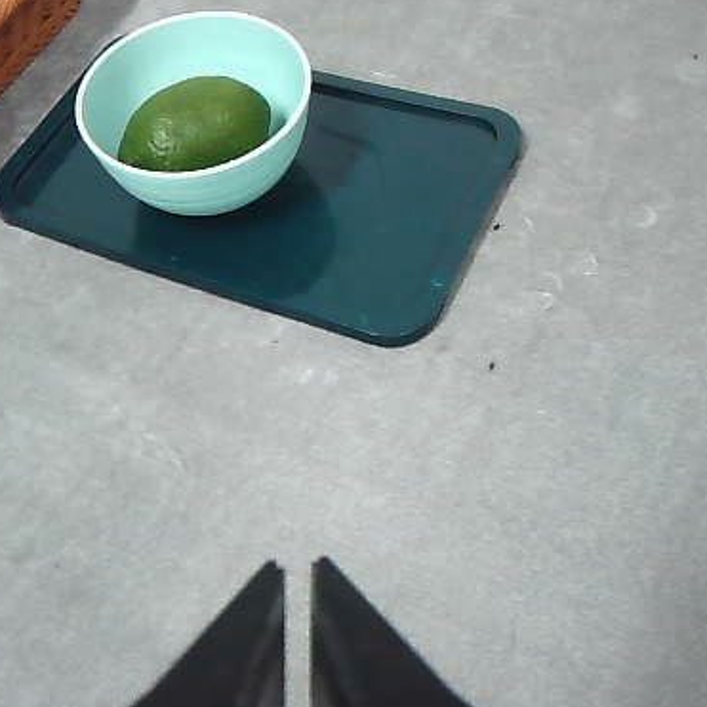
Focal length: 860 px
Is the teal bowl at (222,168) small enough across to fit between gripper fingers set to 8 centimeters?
Nope

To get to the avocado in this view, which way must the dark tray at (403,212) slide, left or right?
left

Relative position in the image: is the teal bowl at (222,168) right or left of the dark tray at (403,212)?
left

